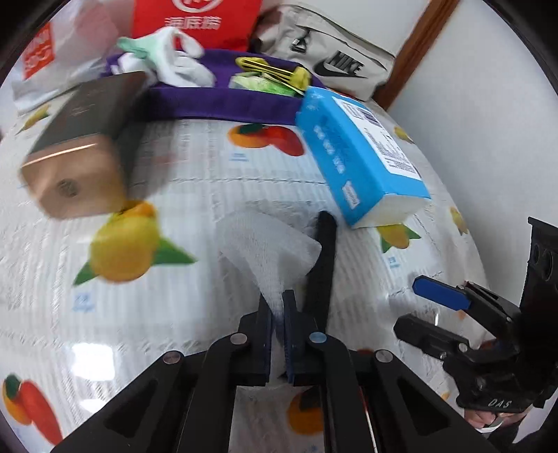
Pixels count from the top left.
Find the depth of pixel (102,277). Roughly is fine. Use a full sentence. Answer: The picture puts pixel (102,277) at a depth of 0.10 m.
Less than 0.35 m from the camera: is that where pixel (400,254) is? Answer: Yep.
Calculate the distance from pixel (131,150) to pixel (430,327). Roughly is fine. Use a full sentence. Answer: Measured in 3D, the distance from pixel (131,150) to pixel (430,327) is 0.23 m.
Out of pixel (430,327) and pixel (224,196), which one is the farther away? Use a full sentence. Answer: Of the pair pixel (430,327) and pixel (224,196), the one farther out is pixel (224,196).
